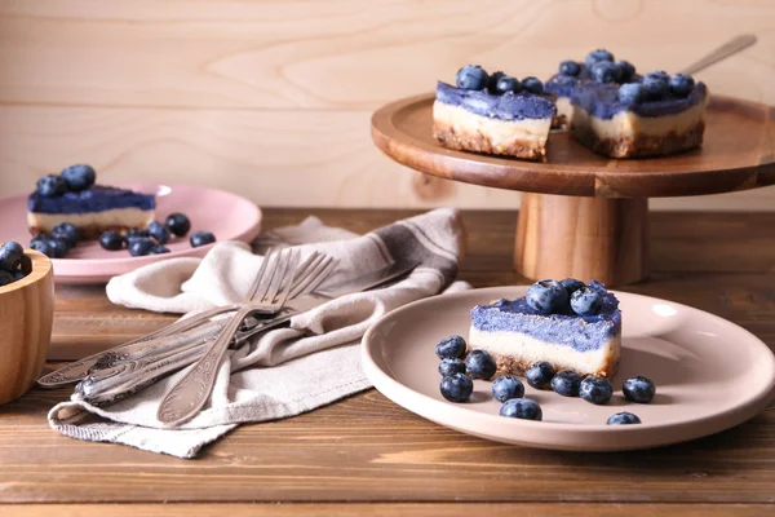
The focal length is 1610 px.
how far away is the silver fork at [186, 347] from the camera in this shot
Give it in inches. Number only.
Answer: 33.1
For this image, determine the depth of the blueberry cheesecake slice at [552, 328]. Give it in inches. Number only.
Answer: 31.9
